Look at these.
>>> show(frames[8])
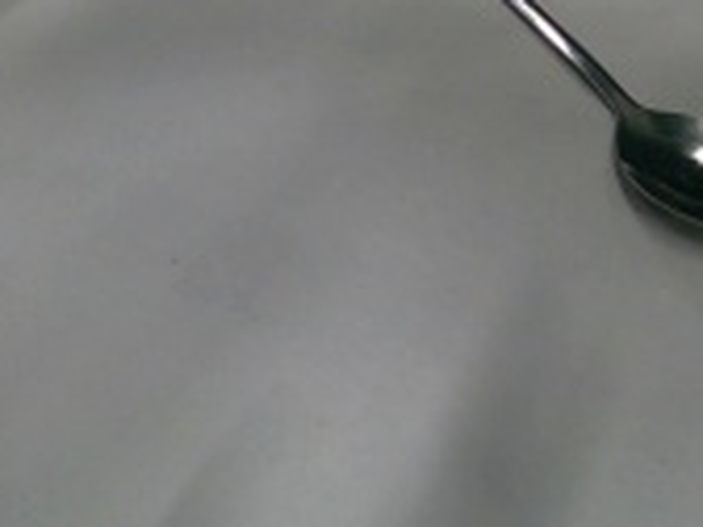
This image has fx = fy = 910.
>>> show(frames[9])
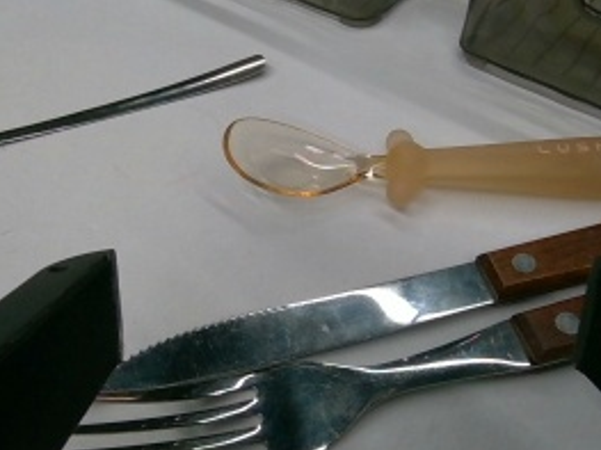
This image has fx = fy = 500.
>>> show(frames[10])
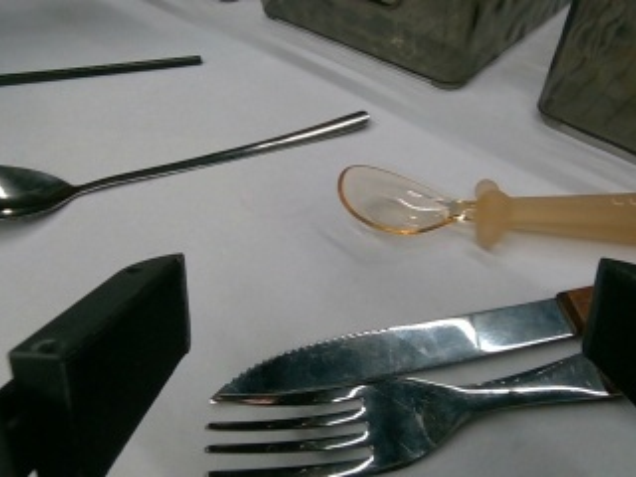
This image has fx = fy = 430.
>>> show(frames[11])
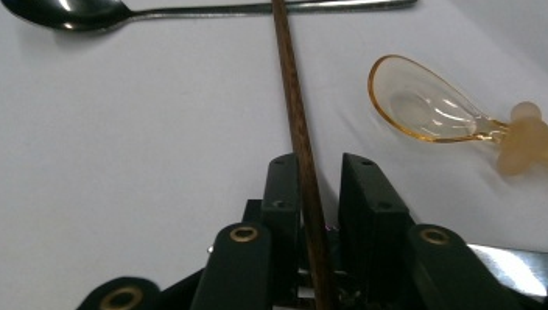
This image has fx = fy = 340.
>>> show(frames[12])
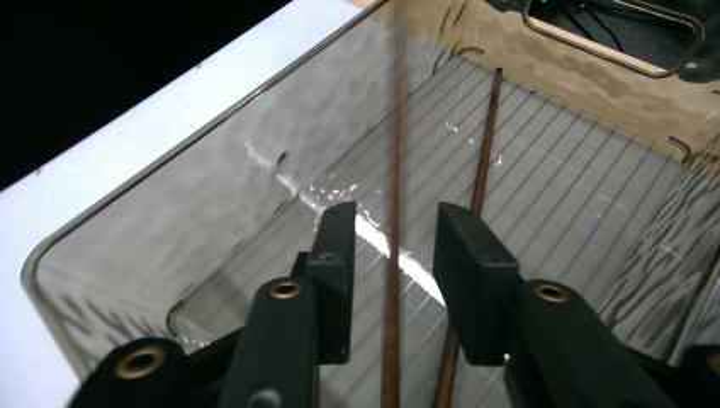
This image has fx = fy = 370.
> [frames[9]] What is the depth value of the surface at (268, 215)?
15.2 cm
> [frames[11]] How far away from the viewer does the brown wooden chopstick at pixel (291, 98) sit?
13.3 cm
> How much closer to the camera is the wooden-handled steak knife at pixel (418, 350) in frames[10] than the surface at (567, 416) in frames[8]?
3.5 cm
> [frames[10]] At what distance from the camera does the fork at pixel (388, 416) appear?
11.6 cm
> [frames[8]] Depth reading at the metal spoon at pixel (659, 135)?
19.6 cm
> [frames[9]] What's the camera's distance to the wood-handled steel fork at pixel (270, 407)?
11.6 cm
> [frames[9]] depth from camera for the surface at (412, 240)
14.4 cm
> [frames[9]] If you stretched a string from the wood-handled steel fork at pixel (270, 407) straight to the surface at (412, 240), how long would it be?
6.1 cm
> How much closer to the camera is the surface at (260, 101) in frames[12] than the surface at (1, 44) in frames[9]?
6.8 cm
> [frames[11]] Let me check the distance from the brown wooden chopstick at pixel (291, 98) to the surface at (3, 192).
11.6 cm
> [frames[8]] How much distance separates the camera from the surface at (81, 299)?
15.7 cm
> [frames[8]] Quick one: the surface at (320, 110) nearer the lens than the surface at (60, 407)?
no
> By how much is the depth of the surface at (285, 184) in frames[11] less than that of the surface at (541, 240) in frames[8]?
10.4 cm
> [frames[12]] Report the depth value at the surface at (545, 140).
21.2 cm
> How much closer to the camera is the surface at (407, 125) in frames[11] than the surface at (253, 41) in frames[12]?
15.7 cm
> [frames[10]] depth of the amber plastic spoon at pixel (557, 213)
14.2 cm
